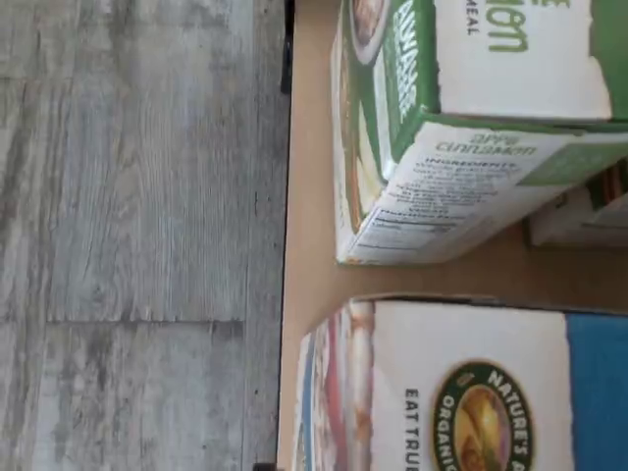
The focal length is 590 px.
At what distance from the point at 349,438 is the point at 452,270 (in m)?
0.219

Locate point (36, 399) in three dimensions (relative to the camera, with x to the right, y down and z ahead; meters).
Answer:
(-0.186, 0.100, 0.389)

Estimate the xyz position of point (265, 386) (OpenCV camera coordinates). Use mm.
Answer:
(-38, 93, 395)

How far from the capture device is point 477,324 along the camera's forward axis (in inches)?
4.97

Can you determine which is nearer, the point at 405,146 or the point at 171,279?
the point at 405,146

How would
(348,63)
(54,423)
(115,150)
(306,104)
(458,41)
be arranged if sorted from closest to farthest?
1. (458,41)
2. (348,63)
3. (306,104)
4. (54,423)
5. (115,150)

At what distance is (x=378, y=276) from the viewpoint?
1.094 feet

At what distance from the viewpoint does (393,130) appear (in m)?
0.165

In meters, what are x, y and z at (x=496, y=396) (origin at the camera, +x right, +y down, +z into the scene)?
(0.036, 0.031, 0.123)

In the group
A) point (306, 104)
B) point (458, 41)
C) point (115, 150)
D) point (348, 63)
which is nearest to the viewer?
point (458, 41)

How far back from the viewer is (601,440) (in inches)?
4.87

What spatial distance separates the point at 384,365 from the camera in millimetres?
123

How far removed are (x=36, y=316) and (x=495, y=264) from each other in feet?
0.982

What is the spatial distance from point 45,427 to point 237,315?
141 mm

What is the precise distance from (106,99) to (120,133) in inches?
1.15

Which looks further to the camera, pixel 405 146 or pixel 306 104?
pixel 306 104

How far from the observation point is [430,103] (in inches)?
5.42

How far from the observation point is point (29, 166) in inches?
16.70

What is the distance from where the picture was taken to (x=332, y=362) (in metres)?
0.170

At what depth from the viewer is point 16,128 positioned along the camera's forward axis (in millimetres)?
431

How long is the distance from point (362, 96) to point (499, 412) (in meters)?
0.129

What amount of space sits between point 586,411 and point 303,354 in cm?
16.6
